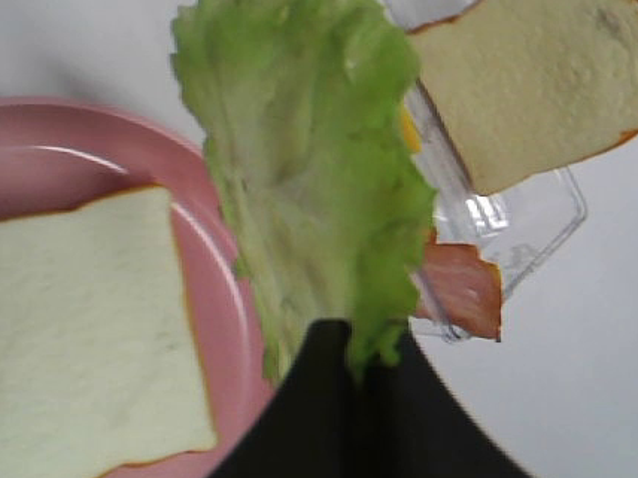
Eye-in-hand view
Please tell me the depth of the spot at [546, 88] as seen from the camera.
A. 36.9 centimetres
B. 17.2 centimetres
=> A. 36.9 centimetres
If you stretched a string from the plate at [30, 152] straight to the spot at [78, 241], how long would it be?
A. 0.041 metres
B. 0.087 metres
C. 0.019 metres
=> A. 0.041 metres
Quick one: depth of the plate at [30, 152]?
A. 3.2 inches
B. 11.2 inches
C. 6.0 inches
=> B. 11.2 inches
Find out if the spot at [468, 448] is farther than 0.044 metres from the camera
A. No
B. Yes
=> B. Yes
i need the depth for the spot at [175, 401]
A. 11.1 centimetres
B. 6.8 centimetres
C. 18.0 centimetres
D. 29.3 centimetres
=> D. 29.3 centimetres
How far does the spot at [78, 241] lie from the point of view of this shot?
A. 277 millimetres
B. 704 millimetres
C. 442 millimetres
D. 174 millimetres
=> A. 277 millimetres
